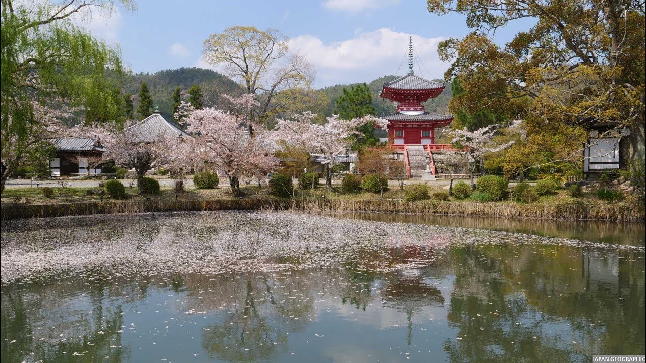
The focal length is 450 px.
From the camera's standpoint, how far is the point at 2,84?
1077cm

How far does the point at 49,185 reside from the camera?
74.5 ft

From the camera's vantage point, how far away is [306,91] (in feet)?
91.5

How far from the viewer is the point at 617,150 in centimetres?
2025

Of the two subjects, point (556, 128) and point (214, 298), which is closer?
point (214, 298)

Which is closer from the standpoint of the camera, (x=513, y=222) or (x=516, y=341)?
(x=516, y=341)

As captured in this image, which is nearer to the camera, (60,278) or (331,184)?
(60,278)

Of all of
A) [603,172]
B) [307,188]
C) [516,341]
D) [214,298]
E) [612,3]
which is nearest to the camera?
[516,341]

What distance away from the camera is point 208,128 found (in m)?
21.8

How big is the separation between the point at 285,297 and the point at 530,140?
13.0 meters

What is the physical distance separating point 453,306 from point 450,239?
648 centimetres

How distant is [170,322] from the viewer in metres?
6.45

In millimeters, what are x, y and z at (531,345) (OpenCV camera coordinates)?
(2705, 2134, 5805)

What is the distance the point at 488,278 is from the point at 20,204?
16741 mm

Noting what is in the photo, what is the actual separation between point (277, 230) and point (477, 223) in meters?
7.95

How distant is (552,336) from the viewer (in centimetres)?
610

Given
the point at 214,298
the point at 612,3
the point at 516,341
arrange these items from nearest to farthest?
the point at 516,341 < the point at 214,298 < the point at 612,3

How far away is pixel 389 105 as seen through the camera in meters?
79.9

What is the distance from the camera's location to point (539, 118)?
55.7 ft

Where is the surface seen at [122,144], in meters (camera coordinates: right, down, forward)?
(-9.46, -1.72, 21.06)

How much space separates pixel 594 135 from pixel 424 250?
13788 mm

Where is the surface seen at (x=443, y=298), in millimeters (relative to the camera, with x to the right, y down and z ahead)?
(2061, 2010, 7652)

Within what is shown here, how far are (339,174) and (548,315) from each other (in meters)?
20.9
